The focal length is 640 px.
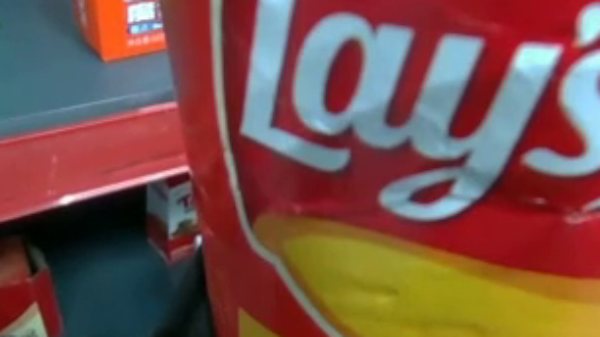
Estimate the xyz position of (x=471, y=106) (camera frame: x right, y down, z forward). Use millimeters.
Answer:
(12, -4, 45)

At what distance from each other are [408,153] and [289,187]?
1.1cm

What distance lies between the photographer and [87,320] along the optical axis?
0.760 m

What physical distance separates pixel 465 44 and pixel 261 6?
0.050ft

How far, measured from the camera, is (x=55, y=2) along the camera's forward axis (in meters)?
0.412

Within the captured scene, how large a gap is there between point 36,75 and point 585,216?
359mm

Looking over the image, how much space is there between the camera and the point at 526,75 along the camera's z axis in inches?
1.70

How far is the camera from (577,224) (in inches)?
1.88

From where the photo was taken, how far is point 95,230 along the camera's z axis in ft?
2.755

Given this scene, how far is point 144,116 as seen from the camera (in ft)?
1.181

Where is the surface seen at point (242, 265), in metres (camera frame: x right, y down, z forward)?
(-0.005, 0.009, 0.061)

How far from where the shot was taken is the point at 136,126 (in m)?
0.359

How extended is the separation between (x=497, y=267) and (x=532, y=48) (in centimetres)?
1.8

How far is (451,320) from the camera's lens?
0.175ft

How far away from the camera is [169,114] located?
36.6cm

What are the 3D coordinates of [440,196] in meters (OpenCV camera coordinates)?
(0.011, 0.002, 0.049)
